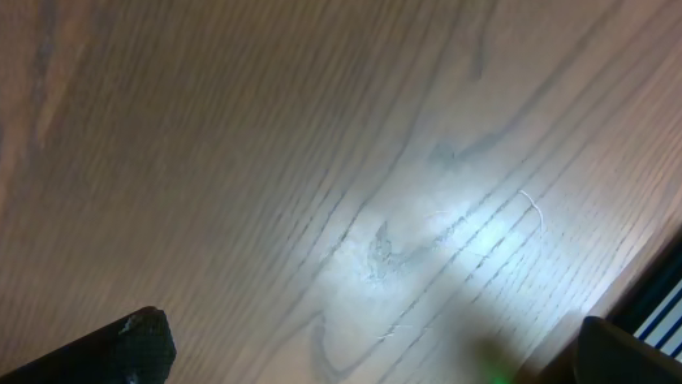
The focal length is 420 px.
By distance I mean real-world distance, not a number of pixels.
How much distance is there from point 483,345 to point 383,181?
0.149 meters

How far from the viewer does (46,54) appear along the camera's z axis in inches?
7.98

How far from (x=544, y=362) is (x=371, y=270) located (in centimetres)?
16.6

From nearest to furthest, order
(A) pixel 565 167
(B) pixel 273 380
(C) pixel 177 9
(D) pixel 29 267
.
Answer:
(C) pixel 177 9 → (D) pixel 29 267 → (A) pixel 565 167 → (B) pixel 273 380

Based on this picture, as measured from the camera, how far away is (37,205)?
22.5 cm

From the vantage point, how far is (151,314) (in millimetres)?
93

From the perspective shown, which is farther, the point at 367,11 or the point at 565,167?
the point at 565,167

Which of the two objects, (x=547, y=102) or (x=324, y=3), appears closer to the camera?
(x=324, y=3)

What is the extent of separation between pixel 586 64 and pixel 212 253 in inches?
9.53

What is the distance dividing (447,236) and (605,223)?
11.5cm

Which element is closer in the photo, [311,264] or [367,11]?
[367,11]

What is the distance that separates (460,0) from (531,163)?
0.106 meters

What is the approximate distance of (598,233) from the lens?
27.7 cm

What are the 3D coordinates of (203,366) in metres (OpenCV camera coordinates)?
(-0.086, 0.110, 0.271)

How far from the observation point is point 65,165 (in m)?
0.220

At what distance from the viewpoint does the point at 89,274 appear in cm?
24.1

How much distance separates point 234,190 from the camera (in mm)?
236

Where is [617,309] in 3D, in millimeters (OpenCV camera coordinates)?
(209, 88, 304)

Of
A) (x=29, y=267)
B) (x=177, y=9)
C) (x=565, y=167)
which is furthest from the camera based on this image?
(x=565, y=167)

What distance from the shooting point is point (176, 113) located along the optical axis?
21.9 cm

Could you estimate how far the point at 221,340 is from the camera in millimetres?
266

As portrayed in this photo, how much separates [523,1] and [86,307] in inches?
11.67

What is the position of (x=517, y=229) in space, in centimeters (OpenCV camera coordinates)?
(11.5, 2.5, 26.8)
